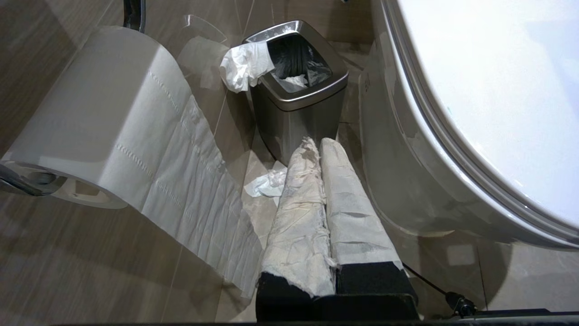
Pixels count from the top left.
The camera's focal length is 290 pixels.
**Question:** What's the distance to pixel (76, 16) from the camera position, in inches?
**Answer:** 9.0

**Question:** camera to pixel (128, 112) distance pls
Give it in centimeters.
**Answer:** 16.8

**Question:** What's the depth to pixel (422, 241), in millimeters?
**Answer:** 704

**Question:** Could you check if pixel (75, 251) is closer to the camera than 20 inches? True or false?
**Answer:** true

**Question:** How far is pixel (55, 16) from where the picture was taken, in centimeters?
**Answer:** 21.1

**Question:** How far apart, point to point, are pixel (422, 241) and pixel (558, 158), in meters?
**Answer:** 0.425

